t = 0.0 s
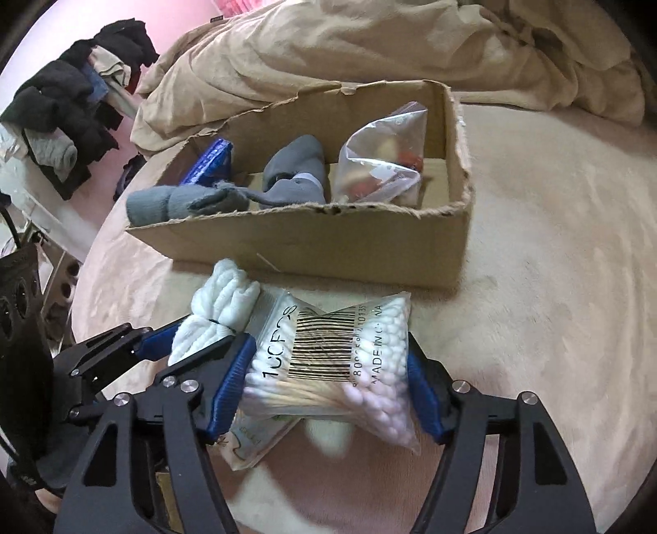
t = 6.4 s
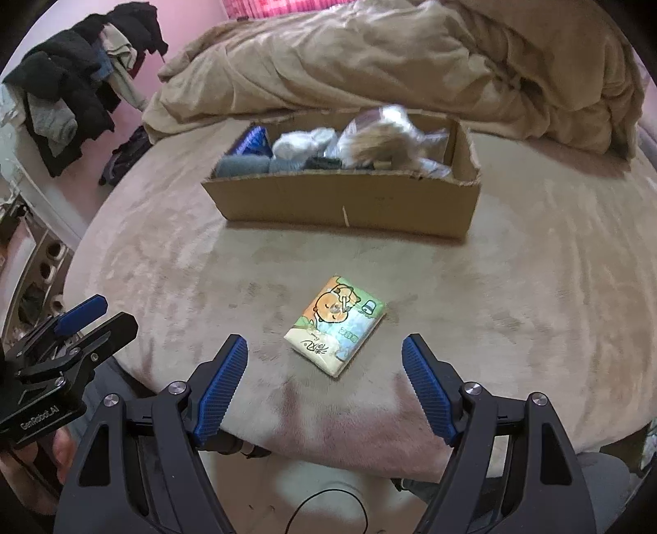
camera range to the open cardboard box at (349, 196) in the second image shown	19.9 centimetres
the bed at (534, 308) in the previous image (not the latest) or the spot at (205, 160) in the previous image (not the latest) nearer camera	the bed at (534, 308) in the previous image (not the latest)
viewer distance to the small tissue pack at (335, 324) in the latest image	17.3 centimetres
